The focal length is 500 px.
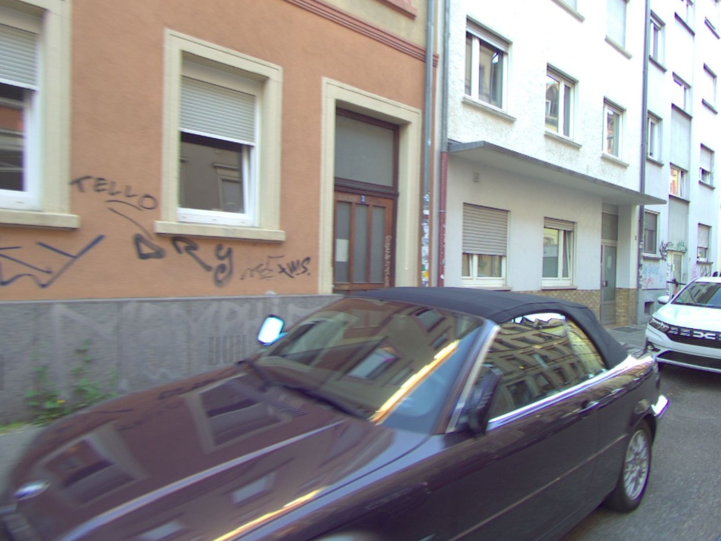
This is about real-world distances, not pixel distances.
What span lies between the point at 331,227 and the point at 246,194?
4.28 ft

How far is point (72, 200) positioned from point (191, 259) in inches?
48.7

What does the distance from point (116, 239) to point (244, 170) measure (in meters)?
1.77

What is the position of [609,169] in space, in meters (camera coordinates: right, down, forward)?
(5.99, -2.33, 12.35)

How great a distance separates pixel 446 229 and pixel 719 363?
415cm

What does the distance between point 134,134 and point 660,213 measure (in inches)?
589

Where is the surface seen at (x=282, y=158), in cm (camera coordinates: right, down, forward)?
(-93, -129, 597)

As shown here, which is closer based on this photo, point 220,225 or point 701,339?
point 220,225

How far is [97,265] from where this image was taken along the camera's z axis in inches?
181

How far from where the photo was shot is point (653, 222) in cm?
1459

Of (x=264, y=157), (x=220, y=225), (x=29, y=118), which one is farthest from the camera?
(x=264, y=157)

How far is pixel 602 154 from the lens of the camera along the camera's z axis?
39.7 ft

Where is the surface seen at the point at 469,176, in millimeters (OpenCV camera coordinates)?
(1820, -1515, 8503)

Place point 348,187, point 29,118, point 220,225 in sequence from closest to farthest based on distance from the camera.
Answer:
point 29,118 < point 220,225 < point 348,187

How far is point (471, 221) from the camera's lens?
865cm

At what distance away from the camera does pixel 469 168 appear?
8.51 m

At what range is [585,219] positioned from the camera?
37.5 feet

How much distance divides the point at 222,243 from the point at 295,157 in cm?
142

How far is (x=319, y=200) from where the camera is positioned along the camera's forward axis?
20.9ft

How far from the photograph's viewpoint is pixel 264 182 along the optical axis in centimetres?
590

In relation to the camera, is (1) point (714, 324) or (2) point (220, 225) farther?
(1) point (714, 324)

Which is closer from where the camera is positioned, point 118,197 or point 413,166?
point 118,197

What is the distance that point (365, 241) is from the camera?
23.9 feet
